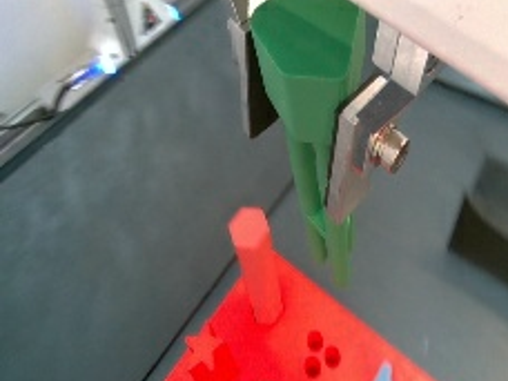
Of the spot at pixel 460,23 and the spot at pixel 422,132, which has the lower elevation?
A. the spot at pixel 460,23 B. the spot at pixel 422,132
B.
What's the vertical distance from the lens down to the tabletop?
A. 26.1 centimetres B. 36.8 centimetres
B.
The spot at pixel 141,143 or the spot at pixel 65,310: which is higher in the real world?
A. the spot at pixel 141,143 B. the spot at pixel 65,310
A.
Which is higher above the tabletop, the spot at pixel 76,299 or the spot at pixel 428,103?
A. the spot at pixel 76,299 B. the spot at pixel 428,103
A.
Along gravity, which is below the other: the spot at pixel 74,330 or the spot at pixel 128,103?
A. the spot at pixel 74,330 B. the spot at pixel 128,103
A.
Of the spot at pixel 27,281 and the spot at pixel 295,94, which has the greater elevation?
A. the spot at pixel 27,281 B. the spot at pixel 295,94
B.
